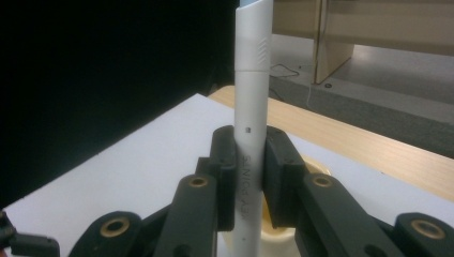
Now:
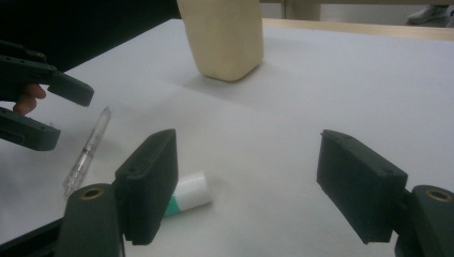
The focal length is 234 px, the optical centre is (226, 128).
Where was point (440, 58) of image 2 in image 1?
out of view
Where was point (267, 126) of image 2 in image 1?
out of view
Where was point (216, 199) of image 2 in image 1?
out of view
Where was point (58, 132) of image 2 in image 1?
out of view
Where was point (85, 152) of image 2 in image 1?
out of view
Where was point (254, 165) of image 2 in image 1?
out of view
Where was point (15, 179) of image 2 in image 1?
out of view
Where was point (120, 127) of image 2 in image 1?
out of view
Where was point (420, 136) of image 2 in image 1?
out of view
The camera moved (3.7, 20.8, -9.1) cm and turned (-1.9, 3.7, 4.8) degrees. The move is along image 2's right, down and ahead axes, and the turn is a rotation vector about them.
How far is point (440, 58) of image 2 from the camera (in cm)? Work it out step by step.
Same point in image 1: out of view, so can't triangulate
Depth by eye ≈ 28.0 cm
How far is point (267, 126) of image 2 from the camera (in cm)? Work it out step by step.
Same point in image 1: out of view, so can't triangulate
Depth by eye ≈ 24.6 cm
